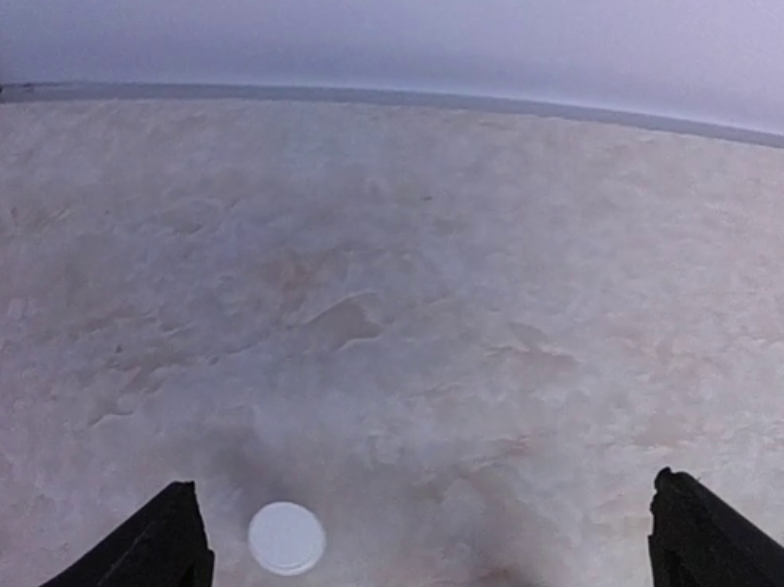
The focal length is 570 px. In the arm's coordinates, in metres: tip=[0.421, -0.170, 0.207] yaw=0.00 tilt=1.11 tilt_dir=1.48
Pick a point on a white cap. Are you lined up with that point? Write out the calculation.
White cap: at (286, 533)
Going straight down, the gripper lands at: (358, 570)
Offset right in the picture: about -0.034 m
Offset up in the picture: about 0.010 m
Picture right, in the arm's axes = (cos(yaw), sin(yaw)) = (cos(0.00), sin(0.00)) = (1.000, 0.000)
Picture up, in the arm's axes = (-sin(yaw), cos(yaw)) = (0.000, 1.000)
Move = offset right * picture right + offset up * picture up = -0.034 * (1.000, 0.000) + 0.010 * (0.000, 1.000) = (-0.034, 0.010) m
Target = tip + move = (0.421, -0.170) + (-0.034, 0.010) = (0.387, -0.160) m
Distance to move = sqrt((-0.034)^2 + 0.010^2) = 0.035 m
Lined up (within 0.02 m)? 0.035 >= 0.02, so no
